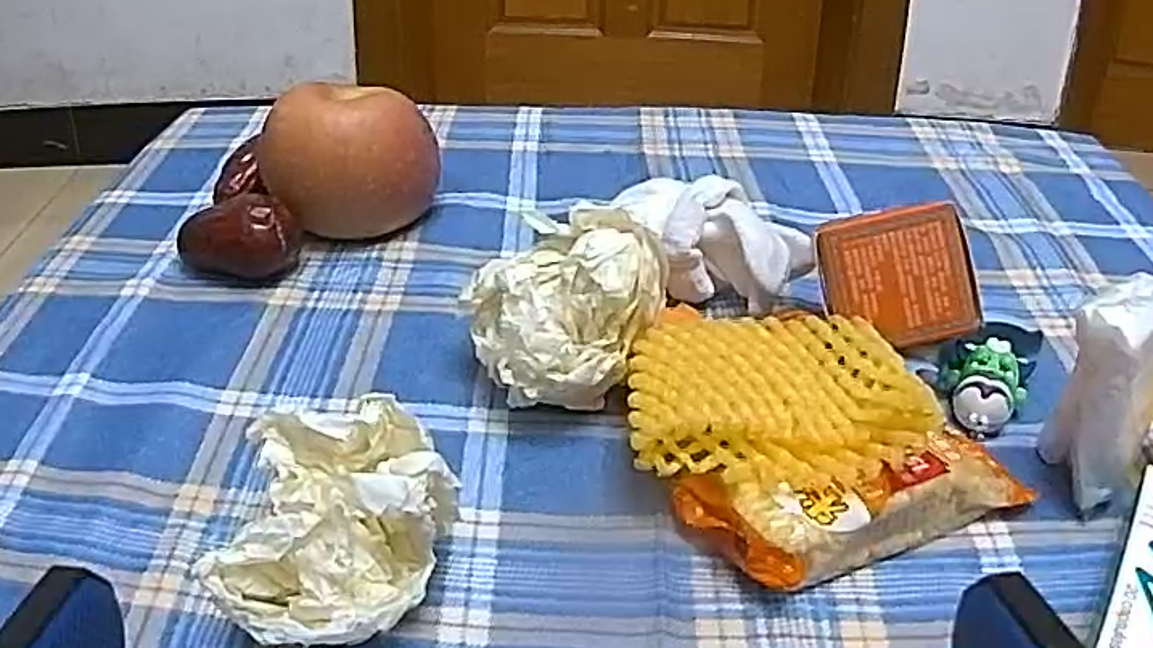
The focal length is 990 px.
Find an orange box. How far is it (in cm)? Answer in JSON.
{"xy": [901, 269], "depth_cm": 30.8}
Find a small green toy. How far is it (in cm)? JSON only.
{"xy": [981, 370], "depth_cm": 31.1}
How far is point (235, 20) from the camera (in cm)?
167.3
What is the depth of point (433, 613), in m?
0.247
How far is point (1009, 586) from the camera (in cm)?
9.5
